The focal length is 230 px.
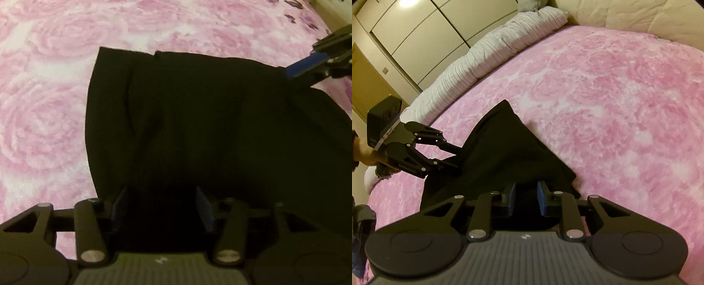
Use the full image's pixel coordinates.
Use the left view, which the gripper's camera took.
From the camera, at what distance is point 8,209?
7.49 inches

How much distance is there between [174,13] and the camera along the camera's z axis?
331 millimetres

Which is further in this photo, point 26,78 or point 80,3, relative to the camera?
point 80,3

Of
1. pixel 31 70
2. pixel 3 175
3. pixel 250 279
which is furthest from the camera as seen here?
pixel 31 70

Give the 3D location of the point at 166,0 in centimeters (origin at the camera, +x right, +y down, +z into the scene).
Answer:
(-1.4, -24.5, 34.5)

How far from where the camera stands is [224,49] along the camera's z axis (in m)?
0.31

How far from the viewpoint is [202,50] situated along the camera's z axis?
30.2cm

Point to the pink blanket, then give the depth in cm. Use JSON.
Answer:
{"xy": [27, 76], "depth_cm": 25.8}

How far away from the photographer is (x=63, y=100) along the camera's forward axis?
0.819ft

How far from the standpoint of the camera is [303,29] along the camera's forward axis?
38.2 cm

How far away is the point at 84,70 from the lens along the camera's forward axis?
27.0 centimetres

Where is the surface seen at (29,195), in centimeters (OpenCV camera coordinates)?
(-15.2, 5.6, 20.1)

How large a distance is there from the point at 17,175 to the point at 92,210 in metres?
0.18

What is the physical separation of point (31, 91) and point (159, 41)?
18.6cm

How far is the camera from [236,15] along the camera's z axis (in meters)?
0.35

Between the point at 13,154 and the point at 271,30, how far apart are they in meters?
0.43

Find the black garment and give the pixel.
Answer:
[213,122]

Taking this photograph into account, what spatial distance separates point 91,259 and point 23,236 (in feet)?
0.09

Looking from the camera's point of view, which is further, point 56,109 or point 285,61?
point 285,61
